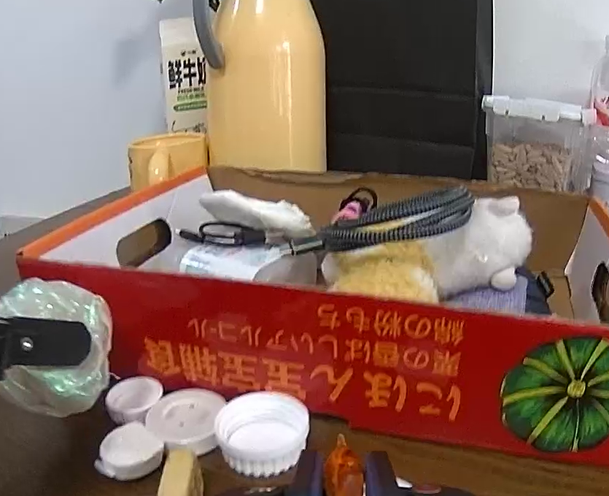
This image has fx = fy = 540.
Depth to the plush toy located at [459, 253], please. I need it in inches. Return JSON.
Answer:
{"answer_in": 11.3}
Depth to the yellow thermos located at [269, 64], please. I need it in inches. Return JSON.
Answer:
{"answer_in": 22.3}
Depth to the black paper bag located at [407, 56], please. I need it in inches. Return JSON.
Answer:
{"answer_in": 24.7}
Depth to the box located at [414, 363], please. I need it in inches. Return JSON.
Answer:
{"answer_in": 8.4}
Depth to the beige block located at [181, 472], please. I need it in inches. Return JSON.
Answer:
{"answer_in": 7.3}
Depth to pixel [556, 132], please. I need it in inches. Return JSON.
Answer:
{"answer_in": 21.5}
